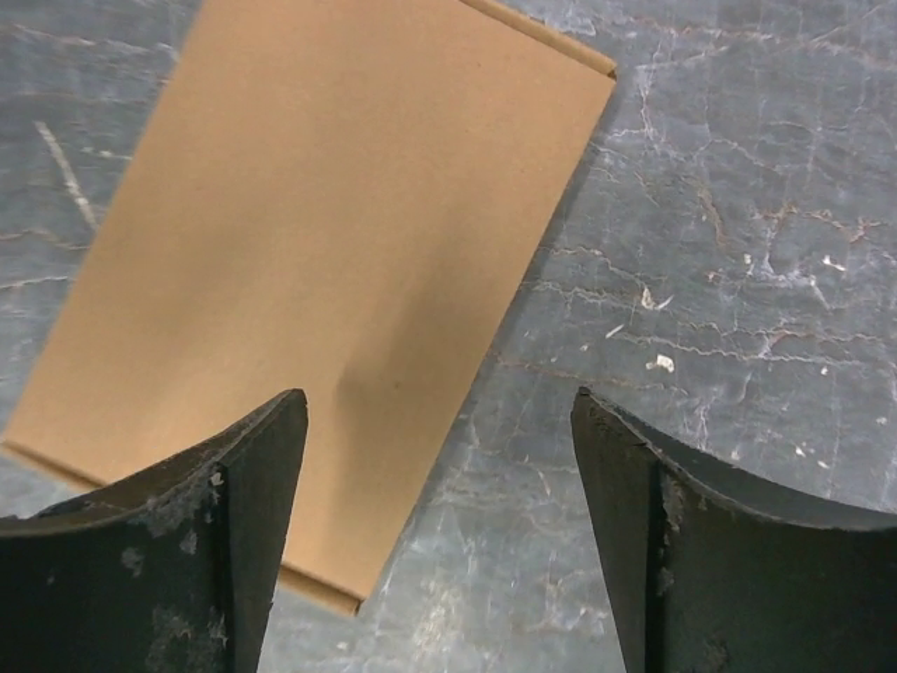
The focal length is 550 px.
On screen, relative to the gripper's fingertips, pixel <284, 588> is lower.
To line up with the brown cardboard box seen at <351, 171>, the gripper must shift left.
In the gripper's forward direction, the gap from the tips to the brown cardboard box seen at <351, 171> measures 7 cm.
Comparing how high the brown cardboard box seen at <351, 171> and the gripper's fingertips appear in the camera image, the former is higher.
